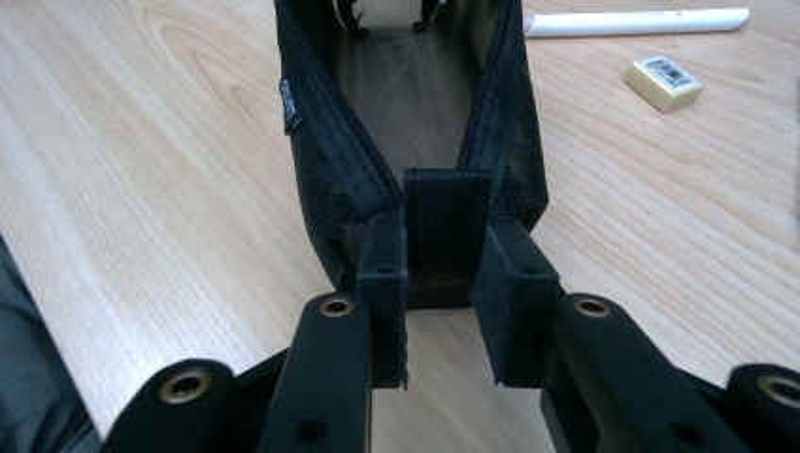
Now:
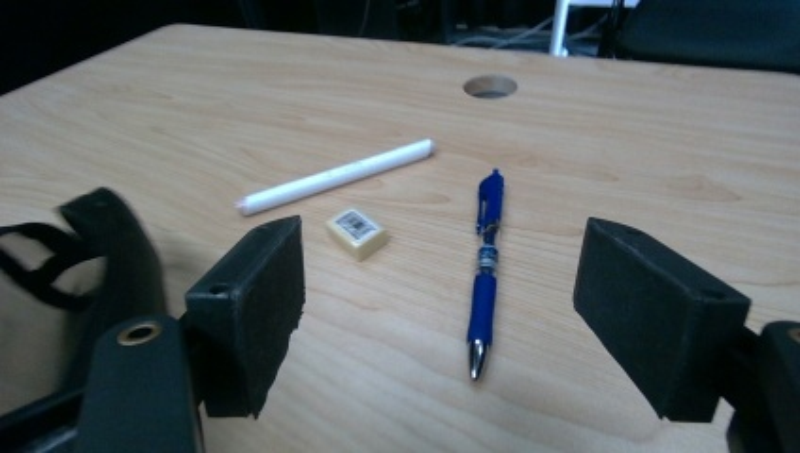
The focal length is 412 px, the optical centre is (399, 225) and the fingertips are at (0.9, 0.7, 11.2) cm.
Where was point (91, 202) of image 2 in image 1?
out of view
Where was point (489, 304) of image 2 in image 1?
out of view
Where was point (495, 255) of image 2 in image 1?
out of view
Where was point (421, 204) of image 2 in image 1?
[728, 77]
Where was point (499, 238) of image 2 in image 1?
out of view
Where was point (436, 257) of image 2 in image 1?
[753, 133]
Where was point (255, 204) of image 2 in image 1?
[540, 27]
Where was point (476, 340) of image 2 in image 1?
out of view
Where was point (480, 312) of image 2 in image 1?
out of view
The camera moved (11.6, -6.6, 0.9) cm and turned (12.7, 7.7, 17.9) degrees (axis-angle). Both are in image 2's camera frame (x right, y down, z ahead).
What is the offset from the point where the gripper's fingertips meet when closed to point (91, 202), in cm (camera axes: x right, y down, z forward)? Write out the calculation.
In image 1: out of view, so can't triangulate
Estimated depth ≈ 20.1 cm
Right of the camera ≈ -15.2 cm
Down from the camera ≈ -1.1 cm
From the fingertips = (right, down, depth) − fingertips = (-15.2, -1.1, 20.1) − (0.9, 0.7, 11.2) = (-16.1, -1.8, 8.9) cm
If I closed now, would that point be between the fingertips? no
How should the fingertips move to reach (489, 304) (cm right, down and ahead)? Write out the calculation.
In image 1: out of view, so can't triangulate
Estimated depth ≈ 19.7 cm
Right of the camera = (x − centre x) × depth ÷ focal length = (489 − 399) × 19.7 ÷ 412 = 4.3 cm
Down from the camera = (y − centre y) × depth ÷ focal length = (304 − 225) × 19.7 ÷ 412 = 3.8 cm
From the fingertips = (right, down, depth) − fingertips = (4.3, 3.8, 19.7) − (0.9, 0.7, 11.2) = (3.4, 3.1, 8.5) cm
If I closed now, would that point be between the fingertips? no
